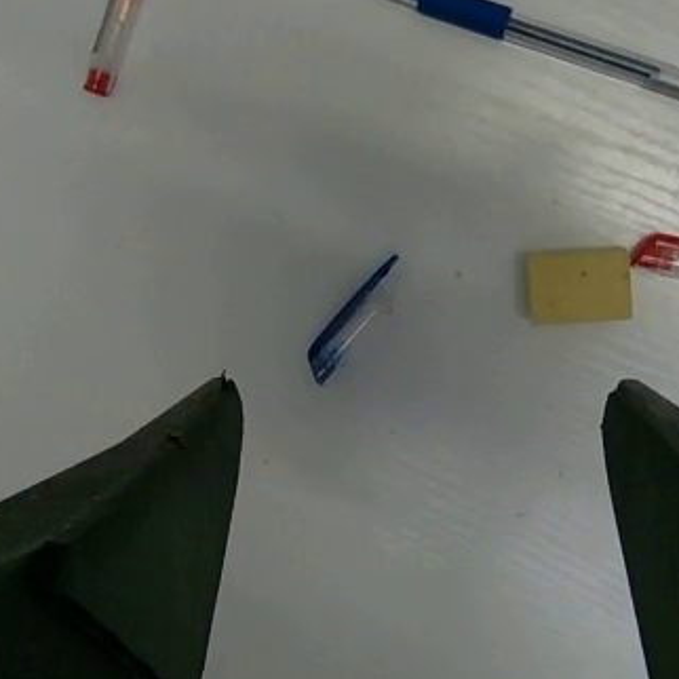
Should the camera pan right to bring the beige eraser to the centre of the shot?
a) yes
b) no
a)
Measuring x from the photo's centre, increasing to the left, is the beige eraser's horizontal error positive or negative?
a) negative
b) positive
a)
